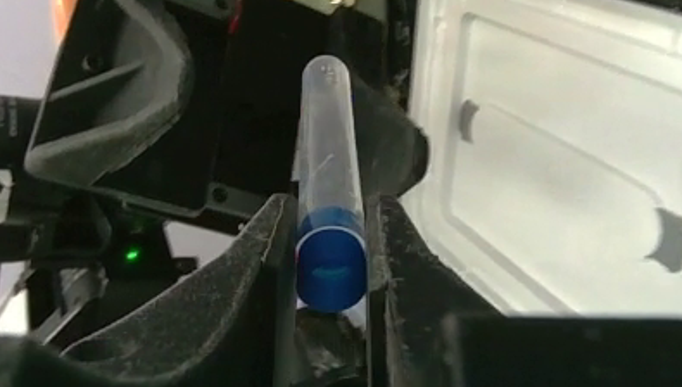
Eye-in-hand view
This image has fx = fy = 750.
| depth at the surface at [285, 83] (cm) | 29.0 |
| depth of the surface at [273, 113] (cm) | 28.5 |
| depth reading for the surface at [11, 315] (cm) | 39.7 |
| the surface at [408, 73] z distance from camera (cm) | 58.4 |
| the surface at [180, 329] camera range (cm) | 8.3 |
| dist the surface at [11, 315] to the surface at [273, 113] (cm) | 20.4 |
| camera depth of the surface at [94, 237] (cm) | 35.7 |
